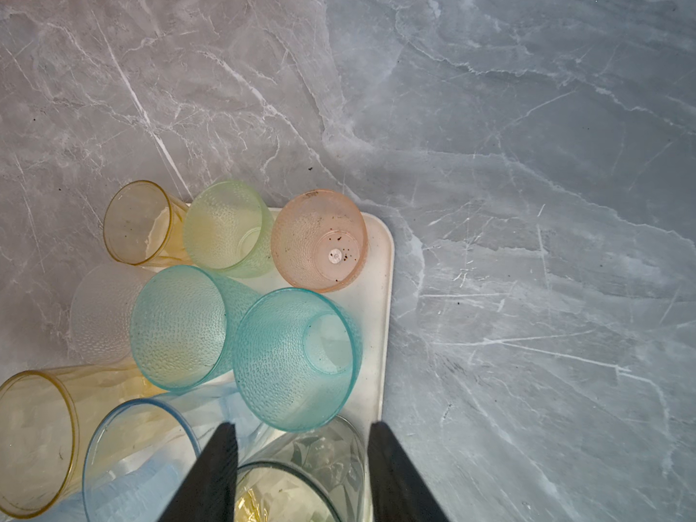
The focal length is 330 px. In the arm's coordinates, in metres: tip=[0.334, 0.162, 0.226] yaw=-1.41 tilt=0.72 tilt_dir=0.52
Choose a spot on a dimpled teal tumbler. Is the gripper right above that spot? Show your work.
Dimpled teal tumbler: pixel (297, 340)
Spot straight below the gripper: (353, 382)
Offset right in the picture ≈ -0.033 m
Offset up in the picture ≈ 0.022 m
Picture right, in the arm's axes = (cos(yaw), sin(yaw)) = (cos(-1.41), sin(-1.41)) = (0.160, -0.987)
Picture up, in the arm's axes = (-sin(yaw), cos(yaw)) = (0.987, 0.160)
Move = offset right × picture right + offset up × picture up = -0.033 × (0.160, -0.987) + 0.022 × (0.987, 0.160) = (0.016, 0.036) m
Goal = tip + move = (0.334, 0.162) + (0.016, 0.036) = (0.350, 0.198) m
Distance to move = √(0.016² + 0.036²) = 0.039 m
Lined up (within 0.02 m)? 0.039 ≥ 0.02, so no
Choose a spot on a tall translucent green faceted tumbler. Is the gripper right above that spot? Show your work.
Tall translucent green faceted tumbler: pixel (230, 219)
Spot straight below the gripper: (353, 382)
Offset right in the picture ≈ -0.101 m
Offset up in the picture ≈ 0.108 m
Picture right, in the arm's axes = (cos(yaw), sin(yaw)) = (cos(-1.41), sin(-1.41)) = (0.160, -0.987)
Picture up, in the arm's axes = (-sin(yaw), cos(yaw)) = (0.987, 0.160)
Move = offset right × picture right + offset up × picture up = -0.101 × (0.160, -0.987) + 0.108 × (0.987, 0.160) = (0.090, 0.117) m
Goal = tip + move = (0.334, 0.162) + (0.090, 0.117) = (0.424, 0.279) m
Distance to move = √(0.090² + 0.117²) = 0.148 m
Lined up (within 0.02 m)? 0.148 ≥ 0.02, so no
